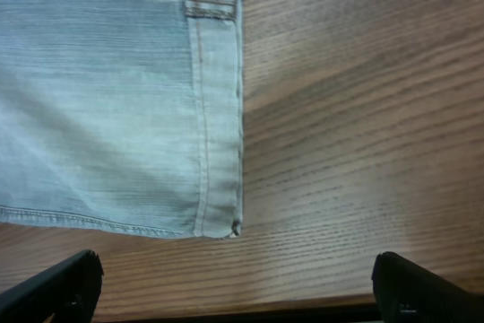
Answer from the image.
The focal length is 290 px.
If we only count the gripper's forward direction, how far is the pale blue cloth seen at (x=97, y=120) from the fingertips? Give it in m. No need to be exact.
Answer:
About 0.16 meters.
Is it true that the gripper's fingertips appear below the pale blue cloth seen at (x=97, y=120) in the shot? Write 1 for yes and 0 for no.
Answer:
1.
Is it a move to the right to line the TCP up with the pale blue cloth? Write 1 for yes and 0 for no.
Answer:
0
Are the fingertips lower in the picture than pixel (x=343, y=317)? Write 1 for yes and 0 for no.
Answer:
0.
